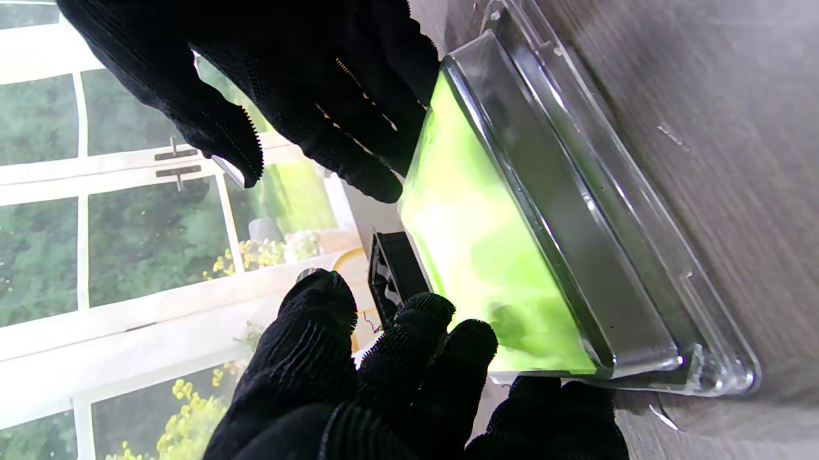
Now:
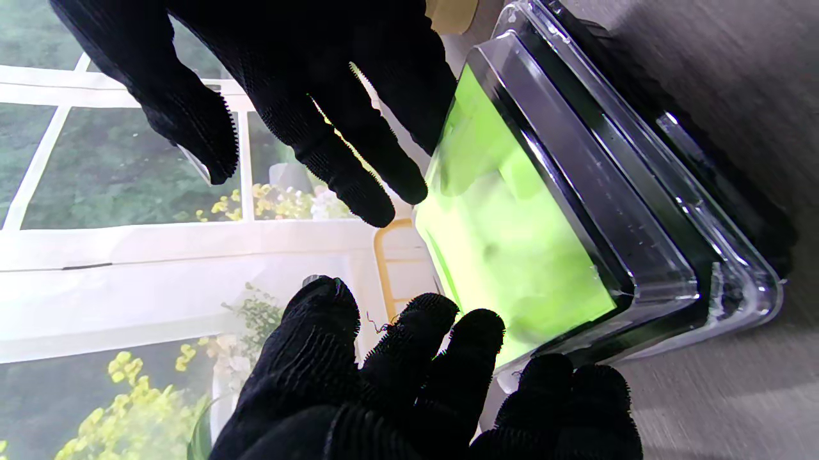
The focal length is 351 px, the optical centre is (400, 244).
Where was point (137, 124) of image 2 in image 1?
[142, 203]
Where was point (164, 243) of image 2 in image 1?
[186, 301]
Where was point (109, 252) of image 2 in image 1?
[152, 314]
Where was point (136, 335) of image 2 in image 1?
[183, 368]
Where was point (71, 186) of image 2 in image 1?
[112, 268]
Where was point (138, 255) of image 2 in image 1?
[171, 313]
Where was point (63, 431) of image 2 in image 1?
[156, 431]
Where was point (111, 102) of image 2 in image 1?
[117, 184]
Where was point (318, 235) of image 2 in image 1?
[292, 276]
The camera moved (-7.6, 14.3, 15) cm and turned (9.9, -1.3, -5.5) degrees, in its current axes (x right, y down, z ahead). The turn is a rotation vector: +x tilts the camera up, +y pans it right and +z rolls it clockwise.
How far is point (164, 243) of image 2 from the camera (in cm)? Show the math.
In image 1: (186, 301)
Lens distortion: small
Without the rotation = (186, 301) rotated by (-9.9, 1.3, 5.5) degrees = (181, 343)
Parallax in y = 343 - 243 = 100 px
Pixels from centre = 343 - 244 = 99 px
Depth = (focal length * move down - pixels from centre * move ahead) / parallax = (351 * 14.3 - 99 * 15) / 100 = (5019.3 - 1485) / 100 = 3534.3 / 100 = 35.3 cm
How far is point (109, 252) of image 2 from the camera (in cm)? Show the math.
In image 1: (152, 314)
Lens distortion: small
Without the rotation = (152, 314) rotated by (-9.9, 1.3, 5.5) degrees = (144, 353)
Parallax in y = 353 - 252 = 101 px
Pixels from centre = 353 - 244 = 109 px
Depth = (focal length * move down - pixels from centre * move ahead) / parallax = (351 * 14.3 - 109 * 15) / 101 = (5019.3 - 1635) / 101 = 3384.3 / 101 = 33.5 cm
